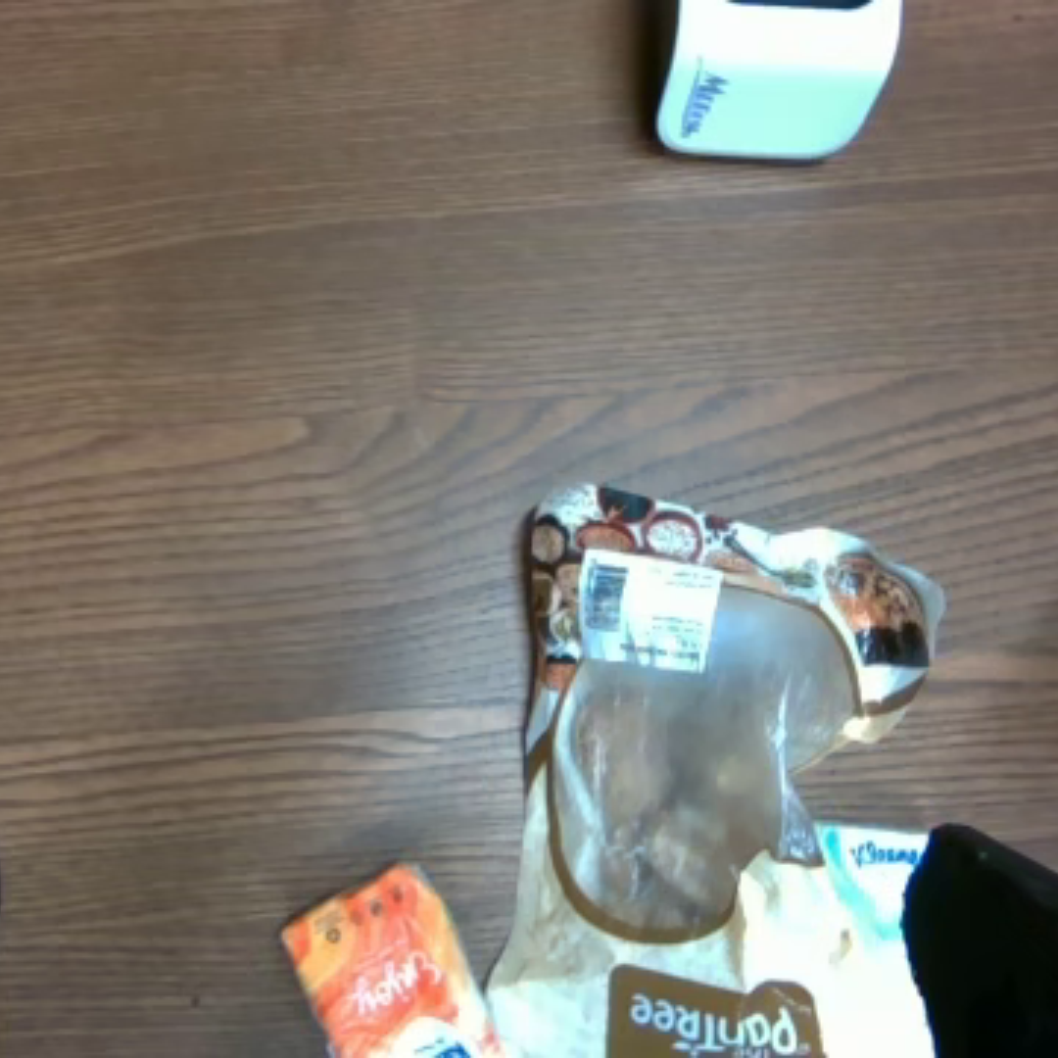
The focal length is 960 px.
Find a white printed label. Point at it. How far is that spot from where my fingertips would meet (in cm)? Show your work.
Where the fingertips would meet: pixel (429, 869), depth ≈ 9.5 cm
White printed label: pixel (648, 598), depth ≈ 32.5 cm
Ahead = object depth - fingertip depth = 32.5 - 9.5 = 23.0 cm
Right of the fingertips ≈ 7.2 cm
Down from the fingertips ≈ -1.1 cm
Straight-line distance = √(ahead² + right² + down²) = √(23.0² + 7.2² + (-1.1)²) = 24.1 cm
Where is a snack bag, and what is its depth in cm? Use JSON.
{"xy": [380, 959], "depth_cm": 32.2}
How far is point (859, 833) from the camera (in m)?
0.339
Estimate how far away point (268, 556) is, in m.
0.382
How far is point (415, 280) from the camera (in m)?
0.414
